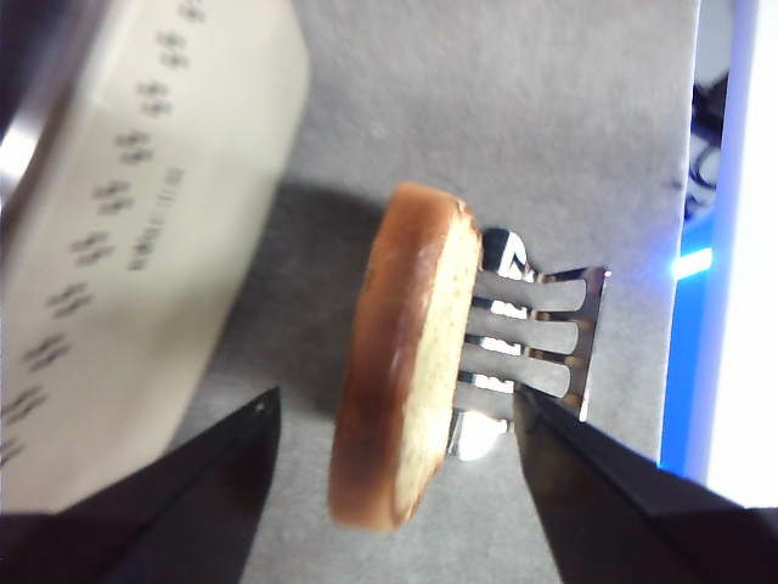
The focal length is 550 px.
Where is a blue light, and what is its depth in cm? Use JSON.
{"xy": [682, 270], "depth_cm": 28.7}
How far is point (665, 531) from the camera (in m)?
0.073
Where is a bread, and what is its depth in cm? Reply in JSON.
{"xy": [426, 256], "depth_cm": 14.7}
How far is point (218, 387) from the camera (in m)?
0.279
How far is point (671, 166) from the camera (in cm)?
28.9
